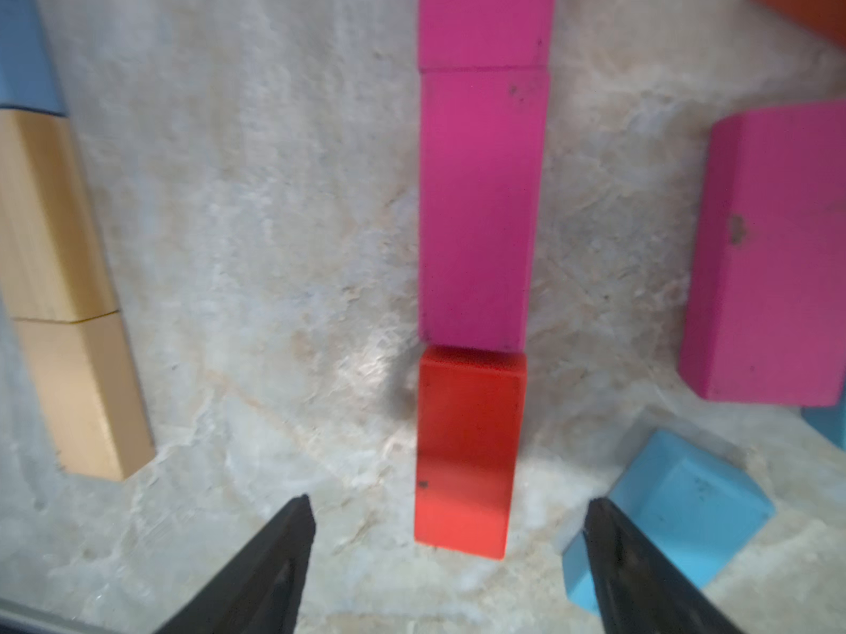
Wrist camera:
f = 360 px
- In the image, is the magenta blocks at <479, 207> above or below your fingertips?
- above
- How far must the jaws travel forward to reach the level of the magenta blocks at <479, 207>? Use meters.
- 0.024m
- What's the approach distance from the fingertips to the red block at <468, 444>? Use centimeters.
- 1.4cm
